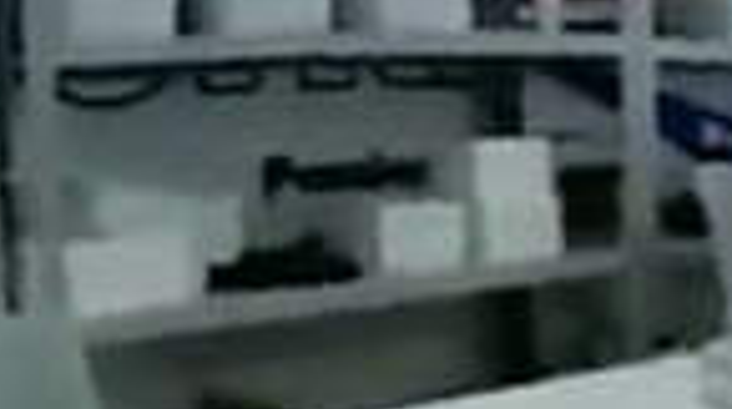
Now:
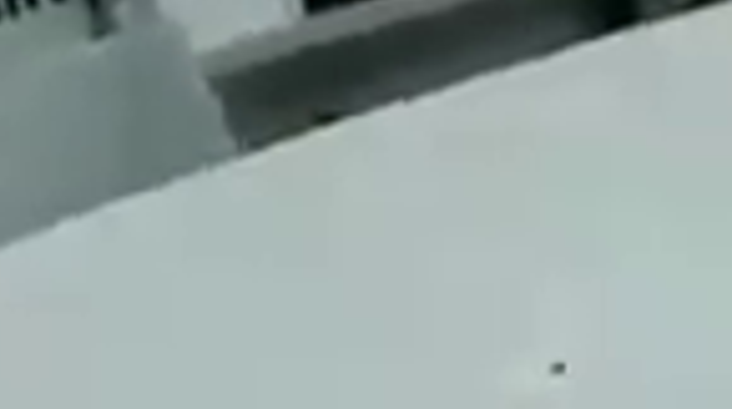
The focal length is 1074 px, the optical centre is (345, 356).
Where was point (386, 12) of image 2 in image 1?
[284, 305]
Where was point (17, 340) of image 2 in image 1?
out of view
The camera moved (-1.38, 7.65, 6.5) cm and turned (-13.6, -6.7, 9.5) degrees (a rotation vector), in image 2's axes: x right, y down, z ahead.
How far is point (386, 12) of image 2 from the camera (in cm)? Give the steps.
In image 1: (284, 305)
Lens distortion: too large to triangulate
Depth ≈ 213.7 cm
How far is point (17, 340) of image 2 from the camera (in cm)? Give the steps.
In image 1: out of view, so can't triangulate
Depth ≈ 73.3 cm
